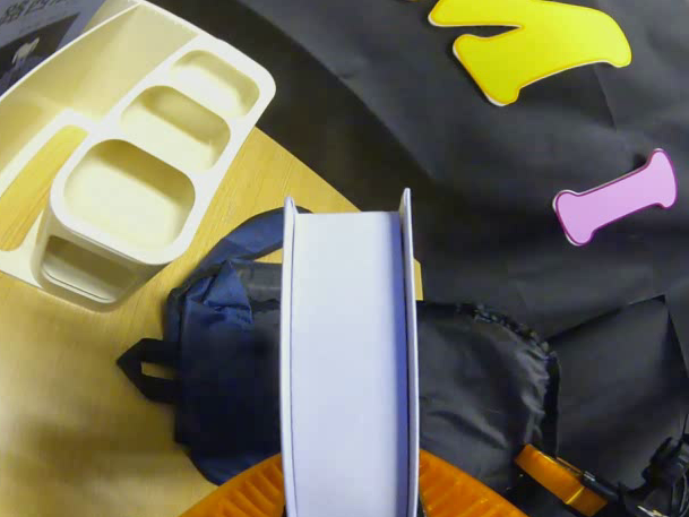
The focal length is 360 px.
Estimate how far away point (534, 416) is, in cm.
29.8
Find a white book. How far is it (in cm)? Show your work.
Location: (350, 326)
Opposite edges: (281, 412), (418, 412)
Size in pixels = 418 - 281 = 137 px
Real size ≈ 4.3 cm
Distance from the camera = focal length × real size / size in pixels = 360 × 4.3 / 137 = 11.3 cm
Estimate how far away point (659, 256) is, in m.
0.626
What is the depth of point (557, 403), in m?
0.301
